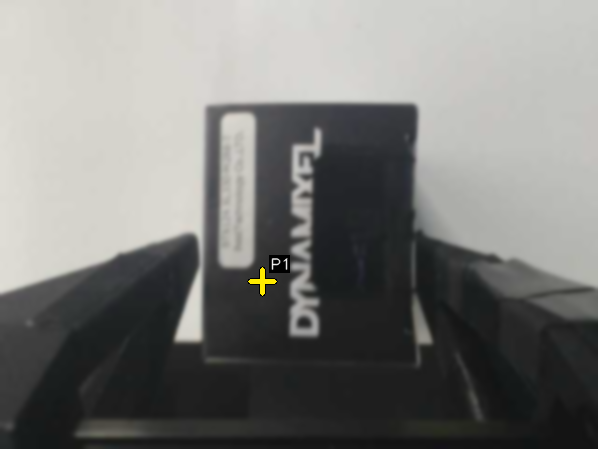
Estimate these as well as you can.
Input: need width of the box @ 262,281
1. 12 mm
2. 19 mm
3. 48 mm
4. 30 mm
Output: 3.
